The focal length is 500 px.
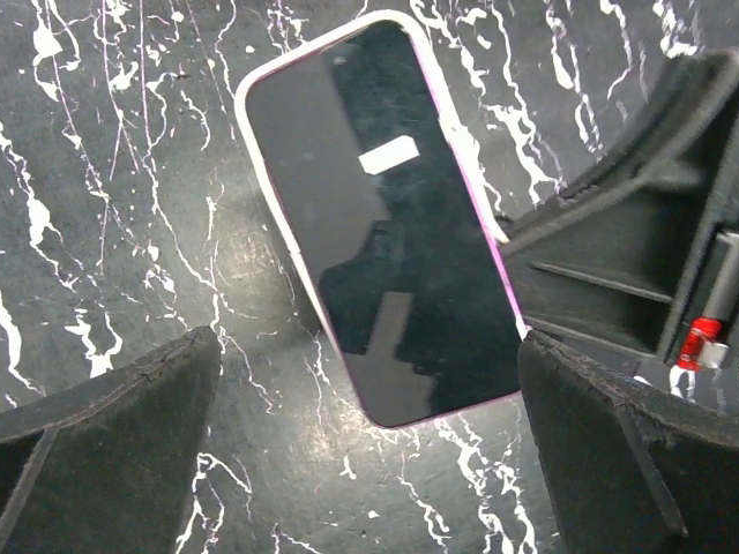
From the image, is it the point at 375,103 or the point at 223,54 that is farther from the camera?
the point at 223,54

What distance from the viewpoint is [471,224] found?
185 millimetres

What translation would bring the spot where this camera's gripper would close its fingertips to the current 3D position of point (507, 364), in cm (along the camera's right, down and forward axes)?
(5.3, 1.4, 3.8)

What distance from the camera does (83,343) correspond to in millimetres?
299

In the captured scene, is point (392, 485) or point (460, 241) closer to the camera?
point (460, 241)

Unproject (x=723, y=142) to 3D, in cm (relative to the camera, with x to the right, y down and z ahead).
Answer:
(10.3, -3.9, 14.3)

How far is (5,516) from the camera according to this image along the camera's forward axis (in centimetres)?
6.4

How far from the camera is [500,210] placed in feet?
1.162

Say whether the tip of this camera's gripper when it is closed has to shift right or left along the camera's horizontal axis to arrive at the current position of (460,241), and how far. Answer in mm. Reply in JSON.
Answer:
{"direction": "right", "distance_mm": 34}

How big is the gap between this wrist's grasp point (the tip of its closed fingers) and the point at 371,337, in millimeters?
49

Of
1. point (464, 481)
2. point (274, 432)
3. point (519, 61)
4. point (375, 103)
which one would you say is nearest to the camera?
point (375, 103)

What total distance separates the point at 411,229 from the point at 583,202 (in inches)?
2.41

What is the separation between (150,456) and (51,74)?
0.975ft

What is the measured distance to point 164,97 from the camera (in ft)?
1.039

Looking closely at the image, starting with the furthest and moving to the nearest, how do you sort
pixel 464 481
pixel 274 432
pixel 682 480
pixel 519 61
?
pixel 519 61 > pixel 464 481 > pixel 274 432 > pixel 682 480

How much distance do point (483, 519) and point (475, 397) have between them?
191 millimetres

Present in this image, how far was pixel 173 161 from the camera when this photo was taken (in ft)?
1.034

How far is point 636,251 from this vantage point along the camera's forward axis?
171mm

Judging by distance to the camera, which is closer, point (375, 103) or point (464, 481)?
point (375, 103)

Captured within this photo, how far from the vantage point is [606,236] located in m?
0.173

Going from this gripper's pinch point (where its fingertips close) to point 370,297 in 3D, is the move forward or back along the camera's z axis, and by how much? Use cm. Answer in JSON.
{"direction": "forward", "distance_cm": 4.5}

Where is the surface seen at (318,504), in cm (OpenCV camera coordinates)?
(-3.3, 14.6, 31.8)

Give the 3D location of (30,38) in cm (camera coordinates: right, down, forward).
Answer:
(-20.6, -14.5, 30.5)

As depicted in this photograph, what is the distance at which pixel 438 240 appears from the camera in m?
0.187

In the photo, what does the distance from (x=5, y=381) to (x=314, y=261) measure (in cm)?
22.4

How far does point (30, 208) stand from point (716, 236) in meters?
0.344

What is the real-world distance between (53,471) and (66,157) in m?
0.286
